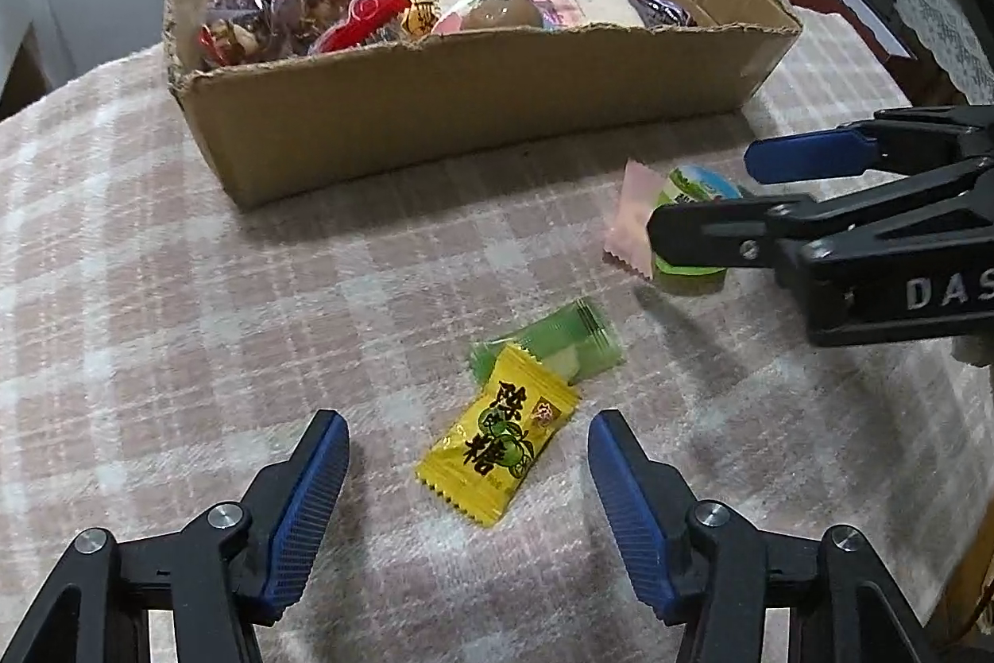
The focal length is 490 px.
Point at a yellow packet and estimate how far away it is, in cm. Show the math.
Position in the image: (489, 451)
Edge pixels: (451, 502), (548, 369)
Size in pixels = √((548 - 451)² + (502 - 369)²) = 165 px
Physical size ≈ 4.8 cm
Distance from the camera = focal length × physical size / size in pixels = 490 × 4.8 / 165 = 14.3 cm
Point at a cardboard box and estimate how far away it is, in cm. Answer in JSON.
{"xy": [299, 124], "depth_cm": 12.7}
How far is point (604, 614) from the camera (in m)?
0.121
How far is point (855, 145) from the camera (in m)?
0.134
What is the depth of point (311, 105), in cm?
12.1
